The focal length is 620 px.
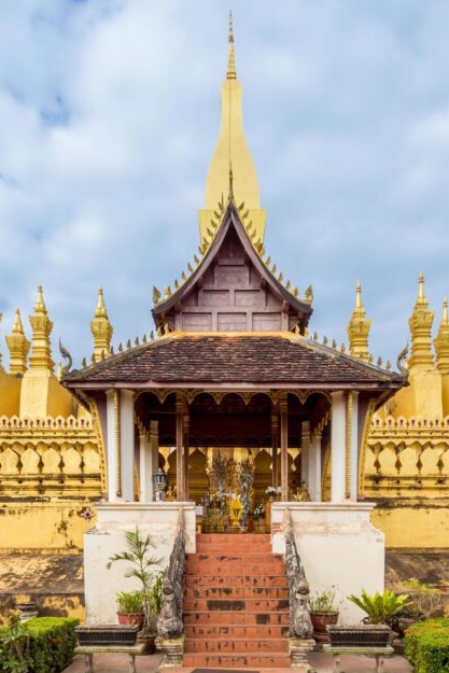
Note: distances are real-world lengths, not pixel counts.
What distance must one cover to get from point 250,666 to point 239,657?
8.6 inches

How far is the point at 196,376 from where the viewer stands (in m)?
12.4

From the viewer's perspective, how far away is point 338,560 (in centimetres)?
1229

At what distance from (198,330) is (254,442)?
388 centimetres

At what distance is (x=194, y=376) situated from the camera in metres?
12.4

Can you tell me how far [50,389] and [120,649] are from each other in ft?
58.3

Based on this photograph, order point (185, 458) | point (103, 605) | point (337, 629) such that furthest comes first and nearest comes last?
point (185, 458)
point (103, 605)
point (337, 629)

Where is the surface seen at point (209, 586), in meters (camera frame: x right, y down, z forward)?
(-0.26, 4.44, 11.47)

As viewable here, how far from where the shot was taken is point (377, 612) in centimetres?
1079

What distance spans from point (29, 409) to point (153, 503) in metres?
15.2

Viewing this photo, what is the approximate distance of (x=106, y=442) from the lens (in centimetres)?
1324

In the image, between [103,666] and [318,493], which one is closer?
[103,666]

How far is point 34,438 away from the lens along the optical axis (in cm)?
2227

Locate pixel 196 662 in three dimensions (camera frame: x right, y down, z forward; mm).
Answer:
(-432, 5078, 10144)

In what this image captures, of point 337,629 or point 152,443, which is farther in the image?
point 152,443

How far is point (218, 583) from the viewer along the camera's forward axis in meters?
11.6

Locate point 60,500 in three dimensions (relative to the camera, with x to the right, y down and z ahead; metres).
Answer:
(-4.06, 4.05, 15.85)

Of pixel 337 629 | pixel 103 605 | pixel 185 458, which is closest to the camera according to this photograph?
pixel 337 629

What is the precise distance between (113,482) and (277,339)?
480 cm

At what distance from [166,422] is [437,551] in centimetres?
769

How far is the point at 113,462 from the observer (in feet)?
42.7

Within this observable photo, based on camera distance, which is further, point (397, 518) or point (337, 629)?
point (397, 518)

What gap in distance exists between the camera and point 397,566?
1432 centimetres
